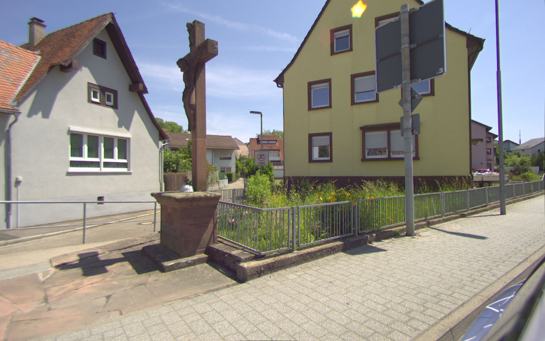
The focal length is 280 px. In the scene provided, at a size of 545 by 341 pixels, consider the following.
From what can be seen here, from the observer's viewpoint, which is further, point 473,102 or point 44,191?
point 473,102

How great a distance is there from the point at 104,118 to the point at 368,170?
13.2m

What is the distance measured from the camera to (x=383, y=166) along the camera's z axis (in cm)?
1402

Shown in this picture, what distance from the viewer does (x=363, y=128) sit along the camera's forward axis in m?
14.3

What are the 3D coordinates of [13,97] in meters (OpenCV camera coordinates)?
(-9.47, -2.50, 10.44)

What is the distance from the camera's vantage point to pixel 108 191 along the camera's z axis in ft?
44.2

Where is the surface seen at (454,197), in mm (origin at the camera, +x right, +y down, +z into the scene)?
(5306, 841, 8061)

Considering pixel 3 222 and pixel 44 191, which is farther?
pixel 44 191

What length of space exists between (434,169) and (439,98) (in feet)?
10.2

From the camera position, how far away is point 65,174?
11837 mm

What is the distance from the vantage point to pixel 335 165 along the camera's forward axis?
49.9ft

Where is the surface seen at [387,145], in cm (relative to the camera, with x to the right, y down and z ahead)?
(588, -103, 1394)

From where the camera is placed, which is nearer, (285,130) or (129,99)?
(129,99)

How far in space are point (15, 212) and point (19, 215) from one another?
16 cm

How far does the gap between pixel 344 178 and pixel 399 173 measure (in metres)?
2.64

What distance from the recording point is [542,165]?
57.2 meters

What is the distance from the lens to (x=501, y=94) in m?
8.96

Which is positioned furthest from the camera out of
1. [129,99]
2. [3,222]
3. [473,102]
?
[129,99]

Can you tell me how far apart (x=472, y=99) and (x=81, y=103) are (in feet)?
56.7

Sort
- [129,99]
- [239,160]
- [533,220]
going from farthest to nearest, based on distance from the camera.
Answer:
[239,160]
[129,99]
[533,220]

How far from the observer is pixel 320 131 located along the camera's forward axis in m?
15.6

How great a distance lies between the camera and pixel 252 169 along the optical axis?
23.7 m

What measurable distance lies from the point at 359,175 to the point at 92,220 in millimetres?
12499
